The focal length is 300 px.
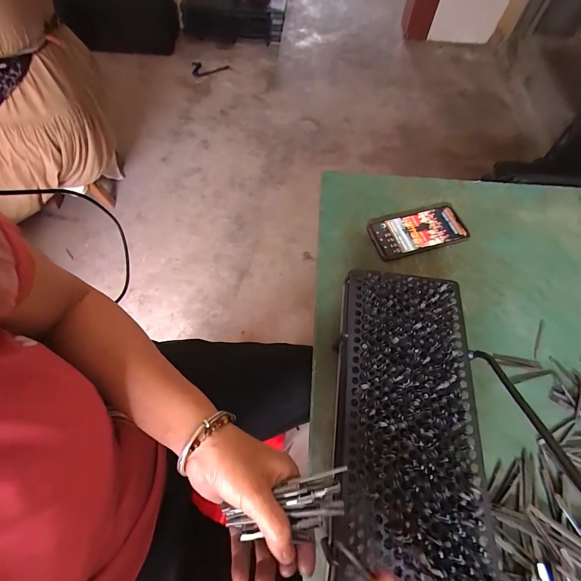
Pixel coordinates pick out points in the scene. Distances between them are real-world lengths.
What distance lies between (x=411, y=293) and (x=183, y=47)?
84.70 inches

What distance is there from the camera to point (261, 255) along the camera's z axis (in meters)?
1.258

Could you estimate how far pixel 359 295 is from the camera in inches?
15.17

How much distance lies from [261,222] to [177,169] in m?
0.537

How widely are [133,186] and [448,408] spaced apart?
1569 mm

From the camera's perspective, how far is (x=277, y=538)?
23.1 centimetres

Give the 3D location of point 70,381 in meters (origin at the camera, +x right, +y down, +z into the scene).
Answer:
(-0.168, 0.070, 0.232)

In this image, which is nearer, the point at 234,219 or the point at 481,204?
the point at 481,204

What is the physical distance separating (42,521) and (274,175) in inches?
53.84

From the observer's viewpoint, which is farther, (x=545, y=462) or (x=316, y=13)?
(x=316, y=13)

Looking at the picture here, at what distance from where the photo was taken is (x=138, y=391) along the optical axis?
280 mm

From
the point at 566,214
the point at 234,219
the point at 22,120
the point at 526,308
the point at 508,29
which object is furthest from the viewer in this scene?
the point at 508,29

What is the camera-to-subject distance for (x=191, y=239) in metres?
1.264

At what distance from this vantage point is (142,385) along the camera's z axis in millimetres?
280

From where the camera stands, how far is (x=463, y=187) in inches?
22.46

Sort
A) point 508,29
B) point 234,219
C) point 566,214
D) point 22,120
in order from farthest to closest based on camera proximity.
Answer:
point 508,29
point 234,219
point 22,120
point 566,214

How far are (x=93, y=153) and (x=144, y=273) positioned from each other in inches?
19.64

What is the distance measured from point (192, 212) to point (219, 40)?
1399 mm

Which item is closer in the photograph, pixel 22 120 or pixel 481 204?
pixel 481 204

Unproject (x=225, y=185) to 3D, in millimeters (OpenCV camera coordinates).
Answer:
(-297, -476, 1374)

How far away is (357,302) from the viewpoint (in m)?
0.382

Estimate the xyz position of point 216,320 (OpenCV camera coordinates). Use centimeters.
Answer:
(-26.9, 10.9, 109.8)

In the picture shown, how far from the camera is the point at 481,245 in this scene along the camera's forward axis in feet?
1.728
